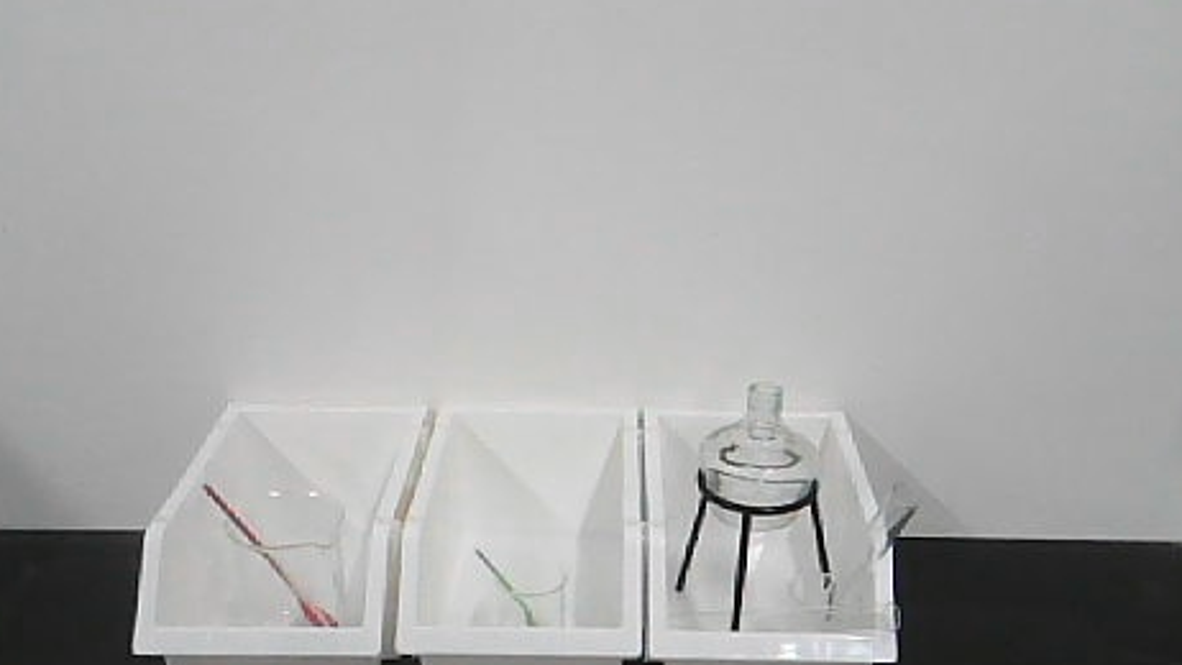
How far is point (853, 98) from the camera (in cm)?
87.0
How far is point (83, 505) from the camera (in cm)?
101.9
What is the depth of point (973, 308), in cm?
93.3
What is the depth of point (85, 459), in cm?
100.4
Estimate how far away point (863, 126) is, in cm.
87.8
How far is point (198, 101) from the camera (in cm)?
88.2
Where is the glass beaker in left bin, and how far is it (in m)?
(303, 530), 0.983 m
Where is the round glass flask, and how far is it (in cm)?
(763, 459), 83.4 cm
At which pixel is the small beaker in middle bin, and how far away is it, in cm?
(515, 602), 89.5 cm
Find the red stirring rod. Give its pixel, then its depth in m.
(295, 592), 0.907 m
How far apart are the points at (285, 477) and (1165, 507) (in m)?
0.698
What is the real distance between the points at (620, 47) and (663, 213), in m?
0.120
